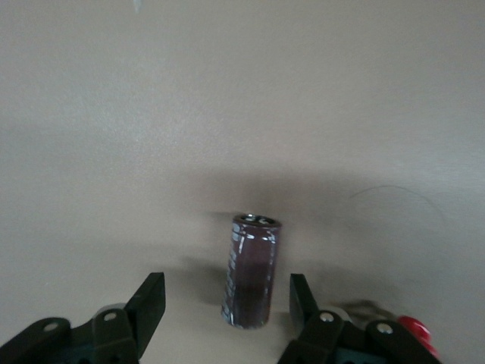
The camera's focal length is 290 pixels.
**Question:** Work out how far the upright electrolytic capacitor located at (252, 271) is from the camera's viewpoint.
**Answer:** 6.6 inches

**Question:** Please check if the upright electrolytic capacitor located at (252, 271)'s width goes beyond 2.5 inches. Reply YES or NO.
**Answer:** NO

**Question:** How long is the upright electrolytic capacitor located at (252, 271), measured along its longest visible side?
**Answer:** 2.6 inches

